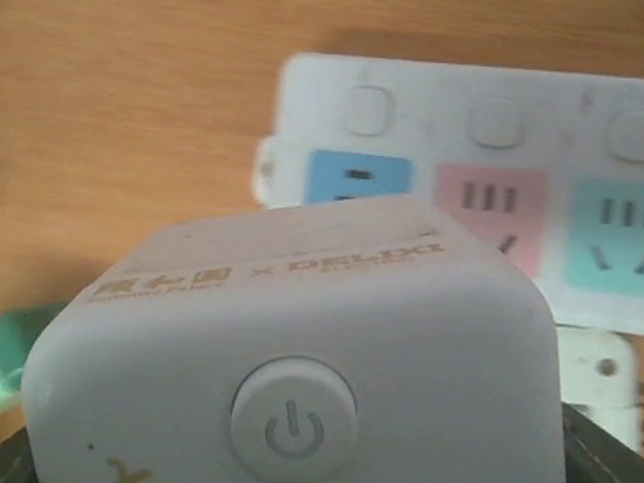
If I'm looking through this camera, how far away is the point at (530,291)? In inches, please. about 2.6 in
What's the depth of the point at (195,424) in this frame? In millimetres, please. about 66 mm
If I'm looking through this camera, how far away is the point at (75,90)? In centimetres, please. about 26.4 cm
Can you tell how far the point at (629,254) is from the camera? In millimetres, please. about 197 mm
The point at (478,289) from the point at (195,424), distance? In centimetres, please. about 3.1 cm
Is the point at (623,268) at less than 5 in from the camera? no
